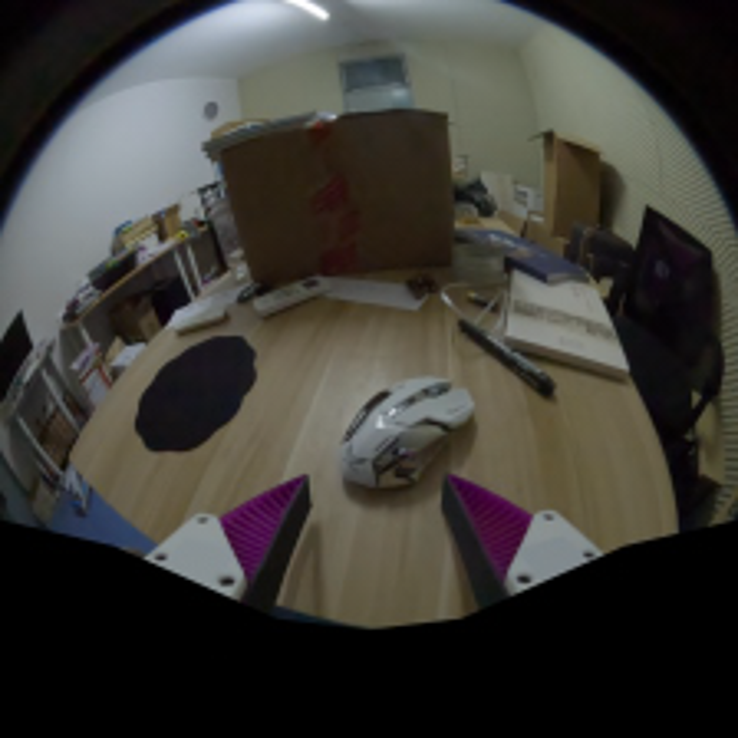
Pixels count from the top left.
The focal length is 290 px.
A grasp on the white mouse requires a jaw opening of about 63mm.
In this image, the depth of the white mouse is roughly 195mm.
